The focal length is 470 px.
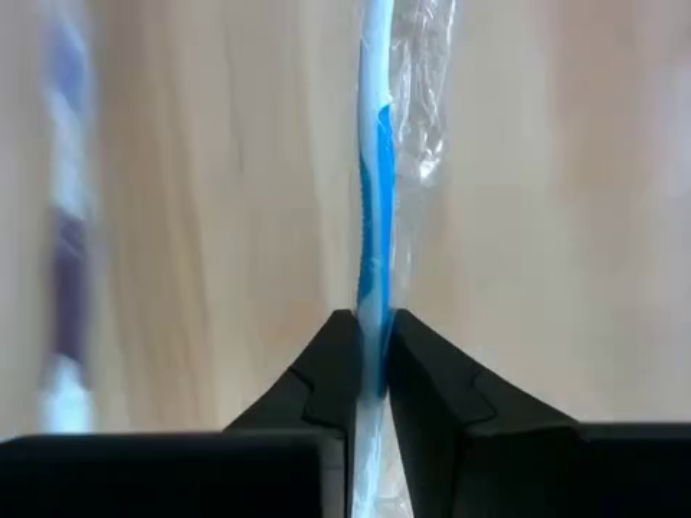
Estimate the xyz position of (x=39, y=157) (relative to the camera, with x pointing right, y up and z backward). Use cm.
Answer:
(-10.7, 3.5, -15.9)

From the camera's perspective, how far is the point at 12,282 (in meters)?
0.160

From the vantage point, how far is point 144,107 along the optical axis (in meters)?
0.161

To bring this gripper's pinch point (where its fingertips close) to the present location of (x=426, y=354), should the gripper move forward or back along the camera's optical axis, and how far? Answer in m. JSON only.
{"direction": "back", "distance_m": 0.029}

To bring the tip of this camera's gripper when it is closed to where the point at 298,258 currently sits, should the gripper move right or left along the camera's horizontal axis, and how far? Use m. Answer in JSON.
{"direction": "left", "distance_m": 0.025}

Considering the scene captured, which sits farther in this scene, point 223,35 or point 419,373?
point 223,35

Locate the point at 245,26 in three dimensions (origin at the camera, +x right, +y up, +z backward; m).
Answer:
(-0.035, 0.082, -0.163)

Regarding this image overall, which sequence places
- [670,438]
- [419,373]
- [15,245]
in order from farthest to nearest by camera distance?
[15,245], [419,373], [670,438]

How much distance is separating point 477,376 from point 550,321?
0.114 m

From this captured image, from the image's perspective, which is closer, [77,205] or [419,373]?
[419,373]

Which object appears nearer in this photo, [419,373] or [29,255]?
[419,373]

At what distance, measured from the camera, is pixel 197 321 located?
0.165 meters

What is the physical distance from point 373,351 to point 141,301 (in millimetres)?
101

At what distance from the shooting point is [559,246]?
0.566ft

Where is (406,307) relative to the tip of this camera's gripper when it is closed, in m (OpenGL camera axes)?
(0.014, 0.000, -0.060)

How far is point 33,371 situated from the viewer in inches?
6.35

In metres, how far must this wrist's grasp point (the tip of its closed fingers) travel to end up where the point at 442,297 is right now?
0.066

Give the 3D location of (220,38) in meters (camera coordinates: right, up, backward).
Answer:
(-0.044, 0.078, -0.163)

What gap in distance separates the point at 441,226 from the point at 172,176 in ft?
0.319

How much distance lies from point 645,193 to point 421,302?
0.305 feet

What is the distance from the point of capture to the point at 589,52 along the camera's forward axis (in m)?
0.171

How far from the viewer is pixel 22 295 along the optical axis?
6.29 inches

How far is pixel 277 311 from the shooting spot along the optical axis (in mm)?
166

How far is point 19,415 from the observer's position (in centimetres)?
16.2

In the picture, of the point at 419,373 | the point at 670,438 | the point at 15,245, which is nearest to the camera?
the point at 670,438

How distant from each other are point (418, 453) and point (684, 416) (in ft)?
0.499

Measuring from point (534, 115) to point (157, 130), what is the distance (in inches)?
5.32
